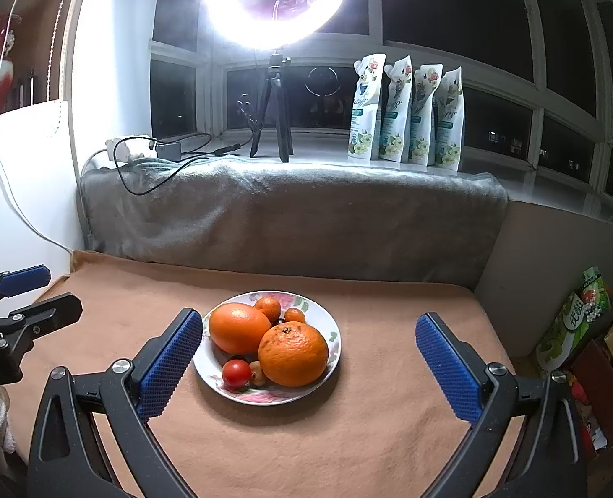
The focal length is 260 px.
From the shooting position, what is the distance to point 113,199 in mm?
403

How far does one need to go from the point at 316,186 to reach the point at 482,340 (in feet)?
1.086

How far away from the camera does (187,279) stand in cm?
42.3

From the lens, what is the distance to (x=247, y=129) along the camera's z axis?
1.070 metres

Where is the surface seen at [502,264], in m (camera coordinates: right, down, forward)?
(0.353, 0.031, 0.368)

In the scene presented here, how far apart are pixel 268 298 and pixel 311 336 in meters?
0.107

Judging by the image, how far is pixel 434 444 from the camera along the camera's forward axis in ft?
0.601

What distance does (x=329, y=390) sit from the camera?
257 mm

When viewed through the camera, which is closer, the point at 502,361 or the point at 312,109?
the point at 502,361

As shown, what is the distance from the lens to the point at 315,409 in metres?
0.236

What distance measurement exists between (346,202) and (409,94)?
26.9 centimetres

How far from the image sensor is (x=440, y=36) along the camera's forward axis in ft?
2.303

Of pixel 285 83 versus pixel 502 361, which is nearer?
pixel 502 361

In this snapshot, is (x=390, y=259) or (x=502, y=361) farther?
(x=390, y=259)

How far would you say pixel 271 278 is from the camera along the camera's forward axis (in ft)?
1.370

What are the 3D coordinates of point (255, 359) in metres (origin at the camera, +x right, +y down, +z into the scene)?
(-0.060, 0.131, 0.282)

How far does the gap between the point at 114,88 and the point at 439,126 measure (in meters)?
0.795

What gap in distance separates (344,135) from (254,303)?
87.9cm

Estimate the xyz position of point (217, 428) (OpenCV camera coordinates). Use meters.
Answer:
(-0.091, 0.186, 0.208)

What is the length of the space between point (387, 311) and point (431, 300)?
82 millimetres

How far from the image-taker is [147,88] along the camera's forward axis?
1.810 feet

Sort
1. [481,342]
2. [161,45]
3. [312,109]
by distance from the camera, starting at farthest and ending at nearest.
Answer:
[312,109]
[161,45]
[481,342]

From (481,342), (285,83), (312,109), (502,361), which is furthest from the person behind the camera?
(312,109)
